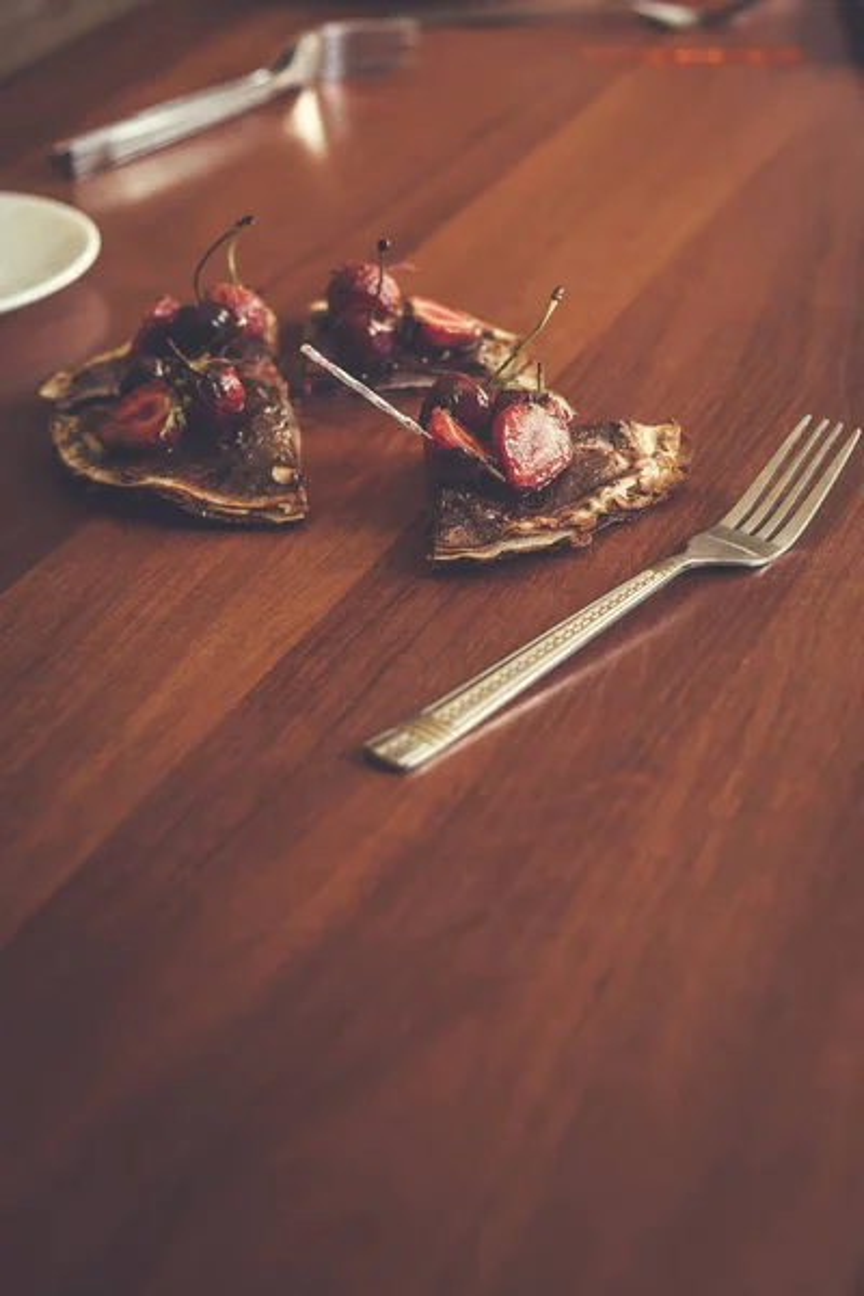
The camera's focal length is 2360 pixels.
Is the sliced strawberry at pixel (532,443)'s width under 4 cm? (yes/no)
Yes.
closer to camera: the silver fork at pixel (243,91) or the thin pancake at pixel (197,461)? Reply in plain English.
That would be the thin pancake.
